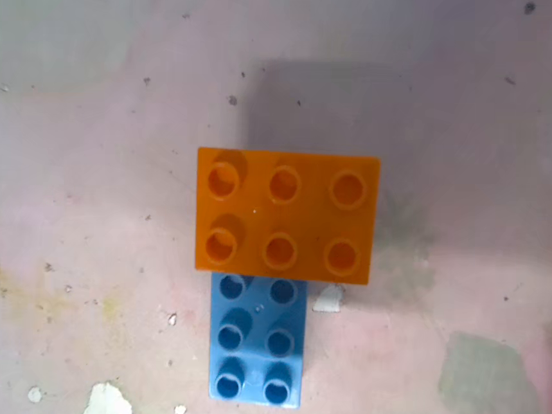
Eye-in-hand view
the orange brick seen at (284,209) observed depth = 11.4 centimetres
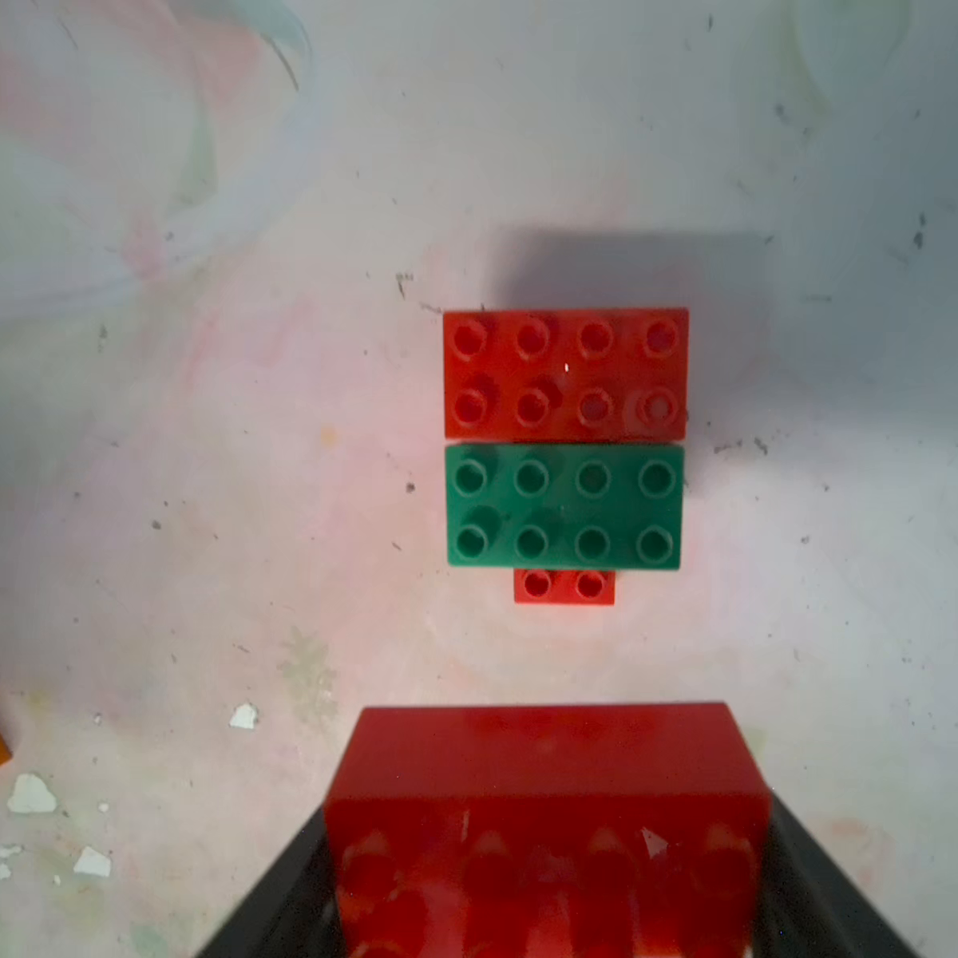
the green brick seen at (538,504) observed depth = 14.2 centimetres
